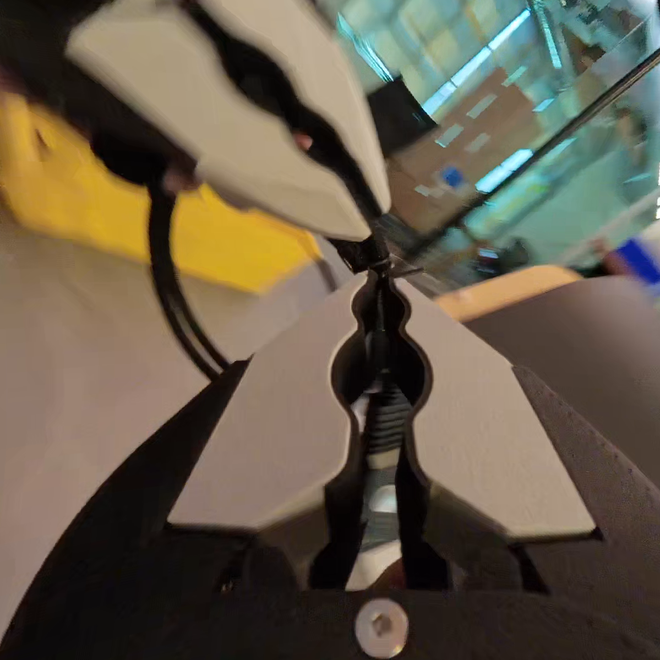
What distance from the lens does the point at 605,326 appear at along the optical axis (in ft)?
1.690

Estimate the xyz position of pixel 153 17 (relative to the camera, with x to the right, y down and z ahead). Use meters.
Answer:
(-0.046, -0.084, 0.124)

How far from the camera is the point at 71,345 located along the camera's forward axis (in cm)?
35.7

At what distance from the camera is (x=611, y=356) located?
0.493 meters

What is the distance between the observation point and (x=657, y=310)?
588 mm

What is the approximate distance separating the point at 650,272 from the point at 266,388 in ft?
6.090

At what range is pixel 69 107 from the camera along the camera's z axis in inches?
4.74

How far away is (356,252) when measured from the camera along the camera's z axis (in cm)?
15.6

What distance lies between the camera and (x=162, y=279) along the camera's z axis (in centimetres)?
22.2

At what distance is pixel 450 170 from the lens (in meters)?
3.876

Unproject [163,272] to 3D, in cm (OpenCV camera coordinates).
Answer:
(-7.7, -2.7, 22.0)

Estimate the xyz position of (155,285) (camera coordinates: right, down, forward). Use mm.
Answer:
(-82, -22, 225)

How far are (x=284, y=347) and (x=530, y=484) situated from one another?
58 mm

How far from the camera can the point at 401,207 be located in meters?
4.162
